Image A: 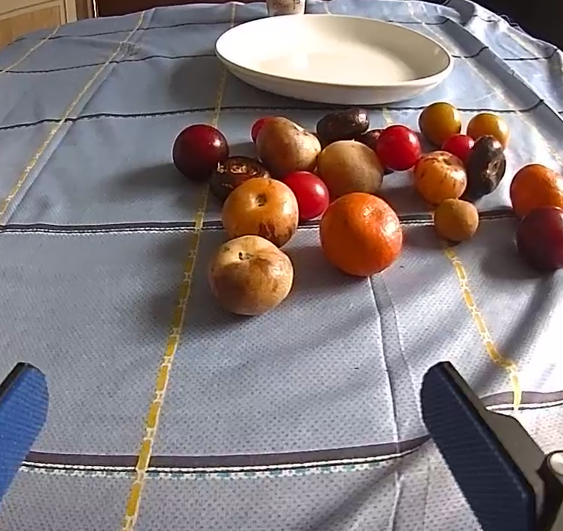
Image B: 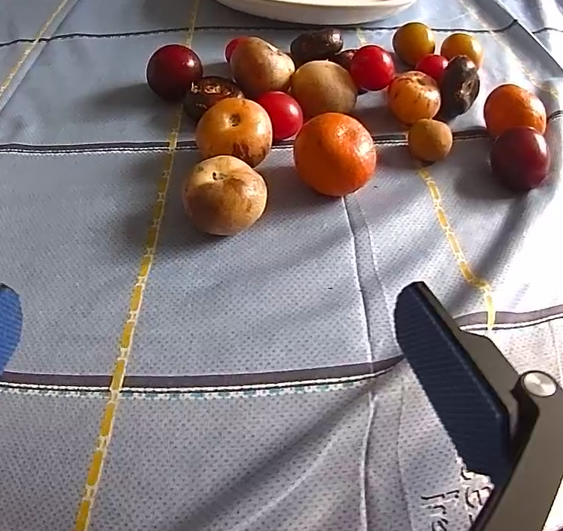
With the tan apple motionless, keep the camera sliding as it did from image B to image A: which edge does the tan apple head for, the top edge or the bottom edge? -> the bottom edge
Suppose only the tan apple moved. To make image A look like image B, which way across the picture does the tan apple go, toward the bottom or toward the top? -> toward the top
